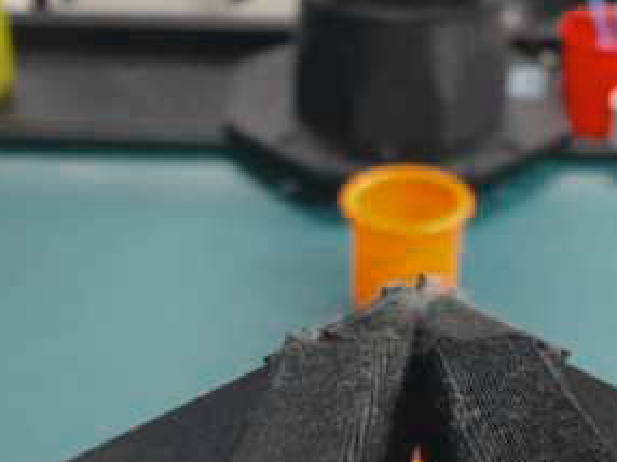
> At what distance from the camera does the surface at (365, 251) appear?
The depth is 63.7 centimeters.
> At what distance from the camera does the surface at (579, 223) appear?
The depth is 76.9 centimeters.
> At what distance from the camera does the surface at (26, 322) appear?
The depth is 68.6 centimeters.
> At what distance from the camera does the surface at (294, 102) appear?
The depth is 81.3 centimeters.
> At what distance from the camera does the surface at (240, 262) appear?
The depth is 74.1 centimeters.
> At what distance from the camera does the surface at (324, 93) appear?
The depth is 76.5 centimeters.
